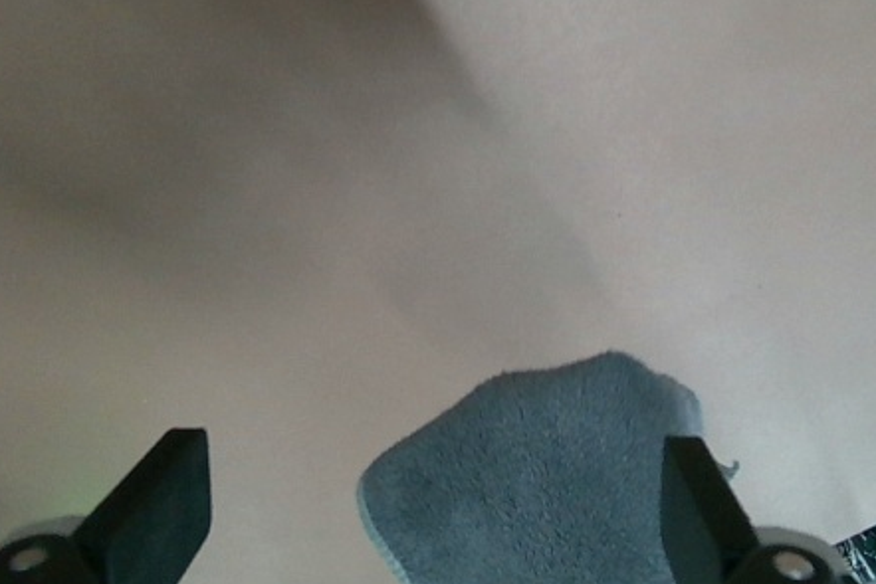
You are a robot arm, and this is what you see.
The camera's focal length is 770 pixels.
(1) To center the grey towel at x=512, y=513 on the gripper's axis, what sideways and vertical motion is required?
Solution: Right 0.7 inches / down 1.4 inches.
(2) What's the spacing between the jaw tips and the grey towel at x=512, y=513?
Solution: Approximately 2.6 inches.
